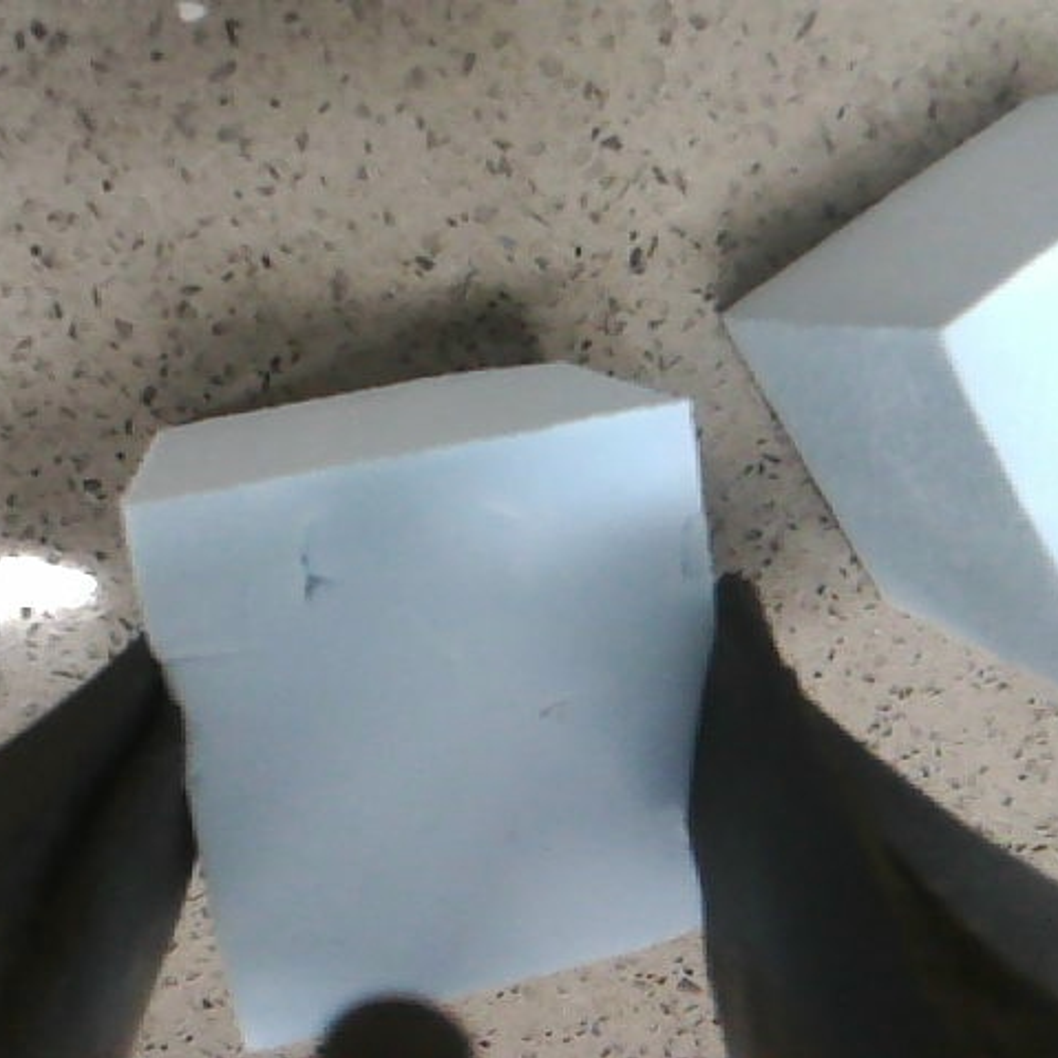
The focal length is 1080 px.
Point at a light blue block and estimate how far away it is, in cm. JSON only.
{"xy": [427, 595], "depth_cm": 10.8}
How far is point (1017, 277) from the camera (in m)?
0.117
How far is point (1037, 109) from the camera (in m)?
0.165
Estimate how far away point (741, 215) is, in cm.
16.9
